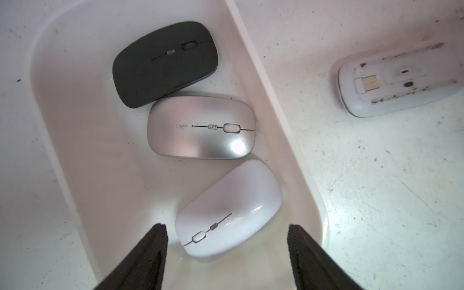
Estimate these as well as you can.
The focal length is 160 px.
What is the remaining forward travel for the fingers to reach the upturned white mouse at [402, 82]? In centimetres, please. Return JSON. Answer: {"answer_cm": 9.4}
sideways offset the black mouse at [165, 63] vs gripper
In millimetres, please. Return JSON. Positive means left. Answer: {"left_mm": 65}
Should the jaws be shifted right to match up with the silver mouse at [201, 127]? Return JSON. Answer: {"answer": false}
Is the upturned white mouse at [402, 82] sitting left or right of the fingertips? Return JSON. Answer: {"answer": "right"}
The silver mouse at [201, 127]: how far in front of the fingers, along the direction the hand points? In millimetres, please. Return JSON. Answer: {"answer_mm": 80}
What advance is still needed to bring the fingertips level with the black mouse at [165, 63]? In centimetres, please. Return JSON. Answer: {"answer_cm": 11.2}
